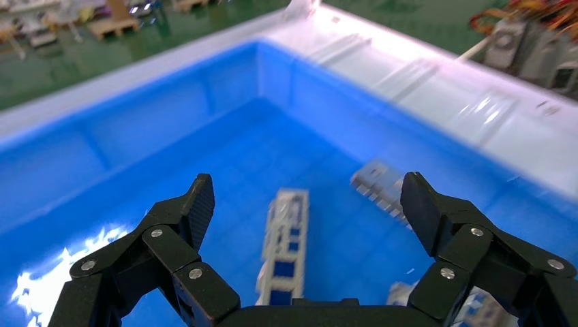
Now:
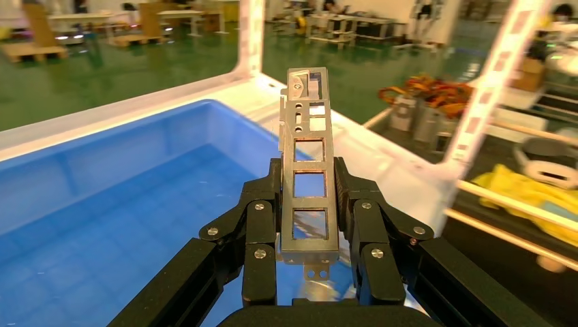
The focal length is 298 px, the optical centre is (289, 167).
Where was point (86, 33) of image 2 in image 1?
[153, 2]
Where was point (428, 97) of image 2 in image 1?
[543, 18]
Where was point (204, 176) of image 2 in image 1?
[255, 138]
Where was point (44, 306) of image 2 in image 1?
hidden
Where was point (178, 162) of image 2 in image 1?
[224, 122]
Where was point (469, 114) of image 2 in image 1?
out of view
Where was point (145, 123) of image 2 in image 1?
[177, 76]
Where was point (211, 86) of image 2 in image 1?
[262, 29]
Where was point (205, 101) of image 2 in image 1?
[250, 42]
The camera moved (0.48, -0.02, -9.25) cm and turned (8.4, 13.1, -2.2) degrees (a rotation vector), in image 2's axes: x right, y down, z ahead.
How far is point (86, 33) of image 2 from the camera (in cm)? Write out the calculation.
Same point in image 1: (153, 2)
Lens distortion: small
With the camera's turn undone = (153, 2) rotated by (-8.4, -13.1, 2.2) degrees = (80, 31)
Disparity in x = 80 - 86 = -6 px, too small to triangulate
Depth ≈ 450.5 cm
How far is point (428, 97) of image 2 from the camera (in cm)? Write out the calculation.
Same point in image 1: (543, 18)
Lens distortion: small
With the camera's turn undone = (543, 18) rotated by (-8.4, -13.1, 2.2) degrees = (437, 92)
Disparity in x = 437 - 428 = 9 px, too small to triangulate
Depth ≈ 126.9 cm
